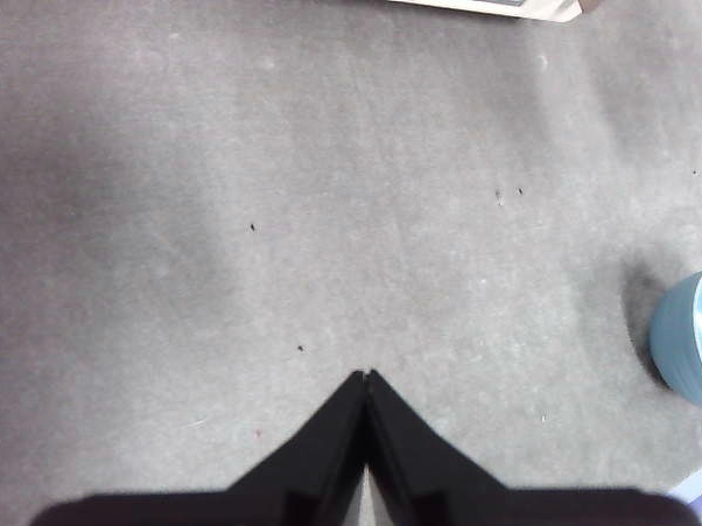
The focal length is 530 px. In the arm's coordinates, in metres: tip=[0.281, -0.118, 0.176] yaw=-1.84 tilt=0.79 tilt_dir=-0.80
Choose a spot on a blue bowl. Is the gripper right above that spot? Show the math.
Blue bowl: pixel (696, 339)
Going straight down, the gripper lands at: (216, 430)
Offset right in the image: about 0.319 m
Offset up in the image: about 0.062 m
Image right, in the arm's axes = (cos(yaw), sin(yaw)) = (cos(-1.84), sin(-1.84)) = (-0.266, -0.964)
Image up, in the arm's axes = (-sin(yaw), cos(yaw)) = (0.964, -0.266)
Move = offset right * image right + offset up * image up = 0.319 * (-0.266, -0.964) + 0.062 * (0.964, -0.266) = (-0.025, -0.324) m
Target = tip + move = (0.281, -0.118) + (-0.025, -0.324) = (0.256, -0.442) m
Length of the move = sqrt((-0.025)^2 + (-0.324)^2) = 0.325 m
Lined up (within 0.02 m)? 0.325 >= 0.02, so no
